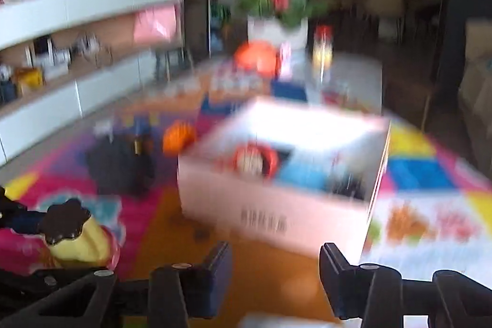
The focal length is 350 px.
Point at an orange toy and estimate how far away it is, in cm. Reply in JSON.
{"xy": [258, 56], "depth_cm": 104.0}
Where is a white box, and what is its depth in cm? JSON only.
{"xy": [295, 219], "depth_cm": 33.0}
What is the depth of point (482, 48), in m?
1.650
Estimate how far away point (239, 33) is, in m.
3.751
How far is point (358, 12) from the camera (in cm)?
422.0
